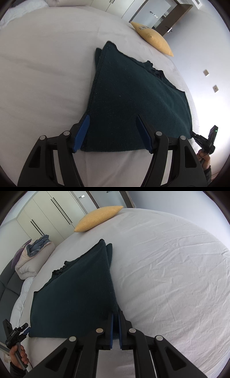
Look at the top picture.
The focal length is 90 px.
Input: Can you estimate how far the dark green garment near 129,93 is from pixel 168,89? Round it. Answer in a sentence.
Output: Going straight from pixel 168,89 to the dark green garment near 129,93 covers 20 cm.
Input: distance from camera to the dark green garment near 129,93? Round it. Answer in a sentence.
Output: The dark green garment near 129,93 appears at a camera distance of 18 cm.
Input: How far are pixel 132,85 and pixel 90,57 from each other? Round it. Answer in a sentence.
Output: Measured in 3D, the distance from pixel 132,85 to pixel 90,57 is 11 cm.
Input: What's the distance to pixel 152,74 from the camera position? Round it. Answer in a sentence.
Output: Measured from the camera, pixel 152,74 is 28 cm away.
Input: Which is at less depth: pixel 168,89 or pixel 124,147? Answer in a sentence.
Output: Between pixel 168,89 and pixel 124,147, the one more in the foreground is pixel 124,147.
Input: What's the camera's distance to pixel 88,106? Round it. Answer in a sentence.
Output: Along the camera's viewing axis, pixel 88,106 is 13 cm out.
